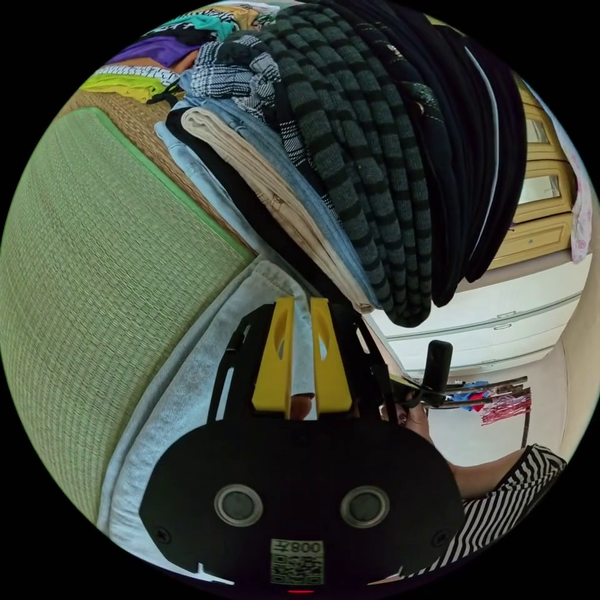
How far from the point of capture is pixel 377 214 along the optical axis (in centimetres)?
12.4

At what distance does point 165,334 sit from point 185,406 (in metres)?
0.060

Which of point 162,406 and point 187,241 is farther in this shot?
point 187,241

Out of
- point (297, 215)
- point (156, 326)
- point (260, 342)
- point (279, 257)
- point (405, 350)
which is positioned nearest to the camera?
point (260, 342)

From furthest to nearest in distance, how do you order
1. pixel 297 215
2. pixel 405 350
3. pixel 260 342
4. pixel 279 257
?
pixel 405 350 > pixel 279 257 > pixel 297 215 > pixel 260 342

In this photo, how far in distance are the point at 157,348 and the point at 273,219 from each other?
6.53 inches

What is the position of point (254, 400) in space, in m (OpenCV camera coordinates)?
(-0.020, 0.038, 0.063)

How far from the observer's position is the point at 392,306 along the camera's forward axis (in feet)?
0.647

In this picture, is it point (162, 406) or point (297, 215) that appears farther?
point (297, 215)

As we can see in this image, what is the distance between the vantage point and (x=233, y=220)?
18.2cm

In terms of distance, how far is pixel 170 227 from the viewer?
0.432 feet

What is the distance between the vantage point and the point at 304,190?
13.8 centimetres

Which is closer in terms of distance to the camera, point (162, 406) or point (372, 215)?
point (162, 406)

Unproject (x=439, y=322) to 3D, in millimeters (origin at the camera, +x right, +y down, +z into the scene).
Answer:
(1269, 167, 1368)

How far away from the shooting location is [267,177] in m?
0.130

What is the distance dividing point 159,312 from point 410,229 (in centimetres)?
22.8

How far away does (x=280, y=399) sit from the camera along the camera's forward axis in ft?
0.208

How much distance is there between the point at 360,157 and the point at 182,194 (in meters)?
0.181

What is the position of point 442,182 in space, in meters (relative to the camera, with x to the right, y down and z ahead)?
(0.106, -0.094, 0.089)

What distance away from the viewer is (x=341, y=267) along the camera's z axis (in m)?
0.201

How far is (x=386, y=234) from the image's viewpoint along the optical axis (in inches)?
5.40

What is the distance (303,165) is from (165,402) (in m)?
0.213

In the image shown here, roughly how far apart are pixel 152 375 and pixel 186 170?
0.215 metres
